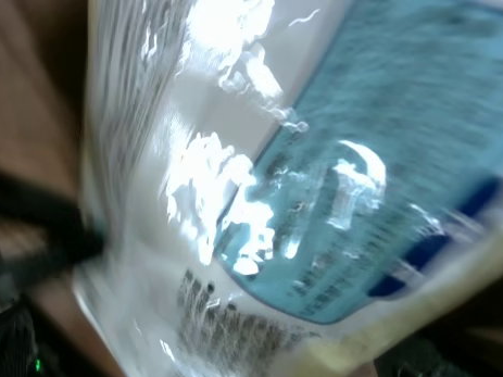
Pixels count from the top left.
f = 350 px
The packet at pixel (319, 142) lies to the gripper's right.
Measured from the camera, the packet at pixel (319, 142) is 0.09 metres away.
From the wrist cam's viewpoint, getting the tool on the packet at pixel (319, 142) means going up.
